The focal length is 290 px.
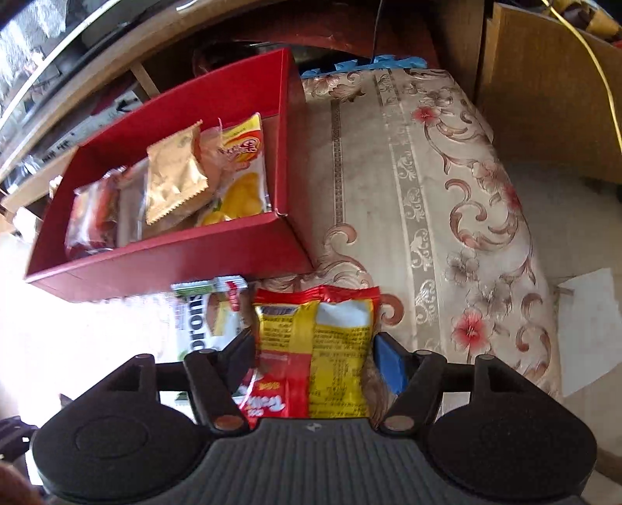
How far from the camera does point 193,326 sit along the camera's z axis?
6.91 inches

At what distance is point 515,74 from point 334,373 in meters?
0.33

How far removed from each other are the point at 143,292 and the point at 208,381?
177 mm

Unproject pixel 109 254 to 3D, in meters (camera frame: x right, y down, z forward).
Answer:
(-0.127, -0.010, 0.148)

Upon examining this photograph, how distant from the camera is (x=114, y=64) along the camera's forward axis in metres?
0.20

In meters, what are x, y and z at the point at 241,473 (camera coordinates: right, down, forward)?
(-0.013, 0.036, 0.041)

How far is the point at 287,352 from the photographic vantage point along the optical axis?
0.473ft

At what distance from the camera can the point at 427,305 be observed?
0.534 ft

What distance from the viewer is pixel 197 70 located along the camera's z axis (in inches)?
11.49

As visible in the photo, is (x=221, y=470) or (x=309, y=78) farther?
(x=309, y=78)

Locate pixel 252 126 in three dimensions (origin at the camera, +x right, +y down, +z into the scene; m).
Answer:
(-0.058, -0.136, 0.247)

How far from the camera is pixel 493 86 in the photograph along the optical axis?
8.76 inches

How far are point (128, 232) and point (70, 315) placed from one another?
0.435 feet

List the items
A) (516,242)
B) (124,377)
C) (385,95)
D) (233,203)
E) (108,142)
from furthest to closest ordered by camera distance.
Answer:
1. (108,142)
2. (385,95)
3. (233,203)
4. (516,242)
5. (124,377)

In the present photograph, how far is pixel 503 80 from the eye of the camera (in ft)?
0.69

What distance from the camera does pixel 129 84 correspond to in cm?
28.5

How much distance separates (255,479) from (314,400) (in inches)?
3.94

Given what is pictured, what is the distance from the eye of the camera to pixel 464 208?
17.6 centimetres

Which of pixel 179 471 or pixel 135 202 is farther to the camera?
pixel 135 202

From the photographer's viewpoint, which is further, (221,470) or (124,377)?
(124,377)

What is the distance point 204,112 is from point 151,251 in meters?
0.18

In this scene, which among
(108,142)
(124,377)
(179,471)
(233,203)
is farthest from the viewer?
(108,142)

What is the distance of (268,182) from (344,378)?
0.15 meters
